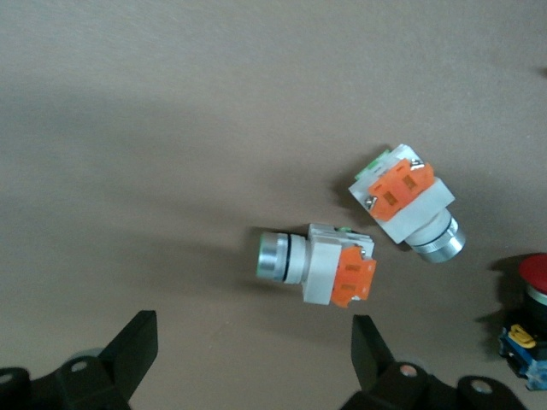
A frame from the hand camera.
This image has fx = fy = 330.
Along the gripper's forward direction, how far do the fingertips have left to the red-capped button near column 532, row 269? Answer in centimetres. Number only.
3.3
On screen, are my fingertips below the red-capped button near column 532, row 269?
yes
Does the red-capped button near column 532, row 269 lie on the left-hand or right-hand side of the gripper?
right
